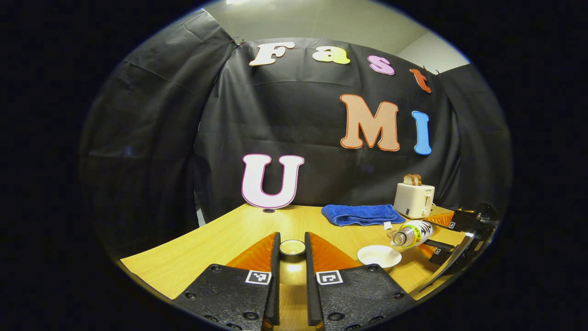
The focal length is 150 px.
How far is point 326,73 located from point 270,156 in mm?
609

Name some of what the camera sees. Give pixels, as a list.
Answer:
- lid (292, 248)

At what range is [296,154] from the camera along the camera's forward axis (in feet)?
2.23

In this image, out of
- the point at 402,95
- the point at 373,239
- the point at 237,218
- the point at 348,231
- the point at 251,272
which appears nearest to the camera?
the point at 251,272

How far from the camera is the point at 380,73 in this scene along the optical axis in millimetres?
588

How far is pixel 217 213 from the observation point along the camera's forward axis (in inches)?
24.47

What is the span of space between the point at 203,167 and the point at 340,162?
2.061 feet

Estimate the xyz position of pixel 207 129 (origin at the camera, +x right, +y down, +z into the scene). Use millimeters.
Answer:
(-395, -201, 583)

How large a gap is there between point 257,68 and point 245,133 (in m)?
0.48

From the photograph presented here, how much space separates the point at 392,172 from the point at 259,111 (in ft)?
2.49

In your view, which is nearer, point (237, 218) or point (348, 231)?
point (348, 231)

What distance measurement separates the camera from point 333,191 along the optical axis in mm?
654

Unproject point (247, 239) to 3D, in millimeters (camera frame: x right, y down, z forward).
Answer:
(-111, 199, 308)

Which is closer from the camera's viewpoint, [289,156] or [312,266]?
[312,266]

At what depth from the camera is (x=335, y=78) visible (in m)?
0.64

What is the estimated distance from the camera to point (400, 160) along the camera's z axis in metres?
0.59

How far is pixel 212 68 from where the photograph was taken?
0.55m

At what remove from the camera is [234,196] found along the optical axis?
0.64 m
